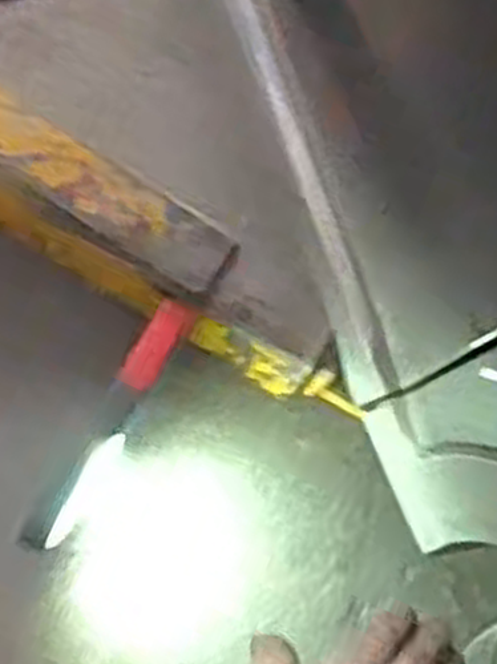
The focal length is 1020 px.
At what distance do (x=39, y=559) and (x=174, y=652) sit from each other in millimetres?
172

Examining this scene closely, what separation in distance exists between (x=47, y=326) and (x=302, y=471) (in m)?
0.32

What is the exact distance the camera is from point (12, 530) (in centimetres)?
103.9

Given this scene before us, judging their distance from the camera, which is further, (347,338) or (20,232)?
(20,232)

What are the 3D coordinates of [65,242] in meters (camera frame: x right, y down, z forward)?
(-0.195, -0.095, 1.079)

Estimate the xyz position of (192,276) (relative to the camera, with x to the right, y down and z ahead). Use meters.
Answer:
(-0.060, -0.059, 1.076)

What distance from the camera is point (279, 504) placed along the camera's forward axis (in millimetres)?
1135

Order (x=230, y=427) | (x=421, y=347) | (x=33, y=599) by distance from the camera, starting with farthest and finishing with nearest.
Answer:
(x=230, y=427), (x=33, y=599), (x=421, y=347)

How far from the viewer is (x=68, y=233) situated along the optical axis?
1077mm

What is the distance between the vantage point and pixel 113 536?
1.08m

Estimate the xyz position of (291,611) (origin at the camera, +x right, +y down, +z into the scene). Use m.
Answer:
(0.044, 0.294, 1.101)

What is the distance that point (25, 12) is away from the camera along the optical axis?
1.36m

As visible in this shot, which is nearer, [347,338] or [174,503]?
[347,338]

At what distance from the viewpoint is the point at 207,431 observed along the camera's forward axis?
3.736 feet

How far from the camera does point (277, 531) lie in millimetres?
1126

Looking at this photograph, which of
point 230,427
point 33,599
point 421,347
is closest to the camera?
point 421,347

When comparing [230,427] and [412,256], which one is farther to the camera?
[230,427]

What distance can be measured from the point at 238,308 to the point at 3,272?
256 mm

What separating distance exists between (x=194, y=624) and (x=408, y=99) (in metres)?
0.58

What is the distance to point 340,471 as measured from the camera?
1.14 meters

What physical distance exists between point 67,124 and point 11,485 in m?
0.53

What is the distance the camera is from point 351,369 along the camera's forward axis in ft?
2.81

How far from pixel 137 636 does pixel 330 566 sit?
219mm
